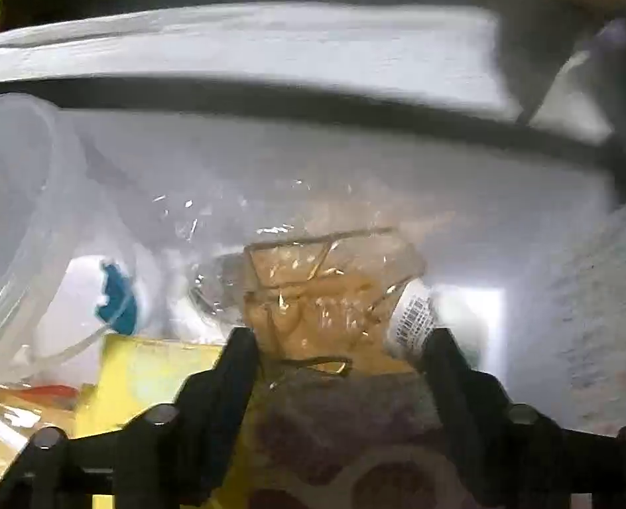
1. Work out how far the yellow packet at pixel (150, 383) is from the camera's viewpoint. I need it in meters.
0.129 meters.
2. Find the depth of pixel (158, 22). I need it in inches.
12.6 inches.
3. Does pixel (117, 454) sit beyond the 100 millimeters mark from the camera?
No.
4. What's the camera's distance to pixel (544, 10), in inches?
25.1 inches.
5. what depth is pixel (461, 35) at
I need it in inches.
11.0 inches.
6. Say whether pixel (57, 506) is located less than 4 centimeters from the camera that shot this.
No.
